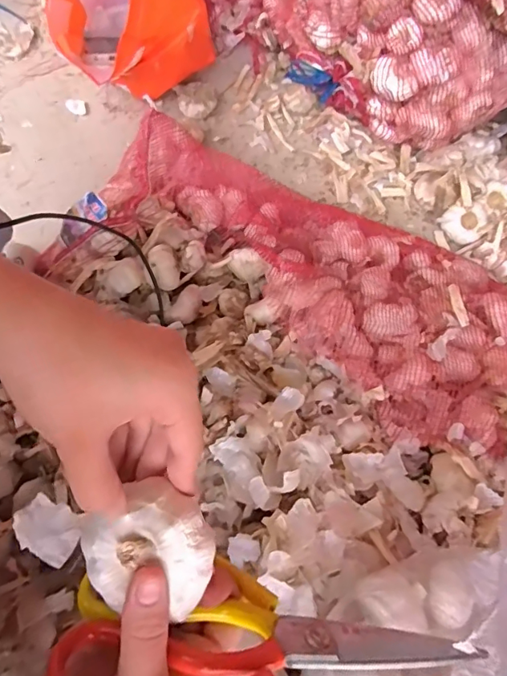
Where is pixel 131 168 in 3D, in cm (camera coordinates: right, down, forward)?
(-17.3, -24.0, 63.3)

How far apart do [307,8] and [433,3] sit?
157 millimetres

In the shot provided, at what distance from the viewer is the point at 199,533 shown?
0.245m

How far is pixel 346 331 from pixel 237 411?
6.81 inches

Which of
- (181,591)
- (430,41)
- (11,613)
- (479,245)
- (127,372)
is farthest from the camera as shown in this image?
(479,245)

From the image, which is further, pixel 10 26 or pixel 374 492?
pixel 10 26

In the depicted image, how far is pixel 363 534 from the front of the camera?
1.483ft

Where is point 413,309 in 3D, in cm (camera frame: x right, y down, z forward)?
(18.8, -3.8, 59.0)

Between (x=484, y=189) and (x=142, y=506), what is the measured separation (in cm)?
66.9

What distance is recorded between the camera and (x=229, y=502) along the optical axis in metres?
0.506

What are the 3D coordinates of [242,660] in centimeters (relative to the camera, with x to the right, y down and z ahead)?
(-0.7, 14.3, 24.1)

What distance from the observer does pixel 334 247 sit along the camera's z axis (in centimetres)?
63.0

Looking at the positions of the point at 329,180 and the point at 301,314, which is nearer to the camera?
the point at 301,314

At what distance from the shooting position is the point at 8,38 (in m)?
0.730

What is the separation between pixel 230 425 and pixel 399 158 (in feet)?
1.602

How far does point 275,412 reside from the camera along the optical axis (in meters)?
0.504

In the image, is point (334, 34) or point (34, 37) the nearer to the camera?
point (334, 34)

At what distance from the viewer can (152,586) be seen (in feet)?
0.733

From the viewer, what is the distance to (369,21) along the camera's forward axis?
54.3cm

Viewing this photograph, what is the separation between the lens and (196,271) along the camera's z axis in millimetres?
627

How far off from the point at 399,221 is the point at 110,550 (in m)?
0.627

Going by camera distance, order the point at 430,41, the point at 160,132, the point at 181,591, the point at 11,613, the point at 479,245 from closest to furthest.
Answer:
the point at 181,591 < the point at 11,613 < the point at 430,41 < the point at 160,132 < the point at 479,245

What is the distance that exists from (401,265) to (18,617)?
1.979ft
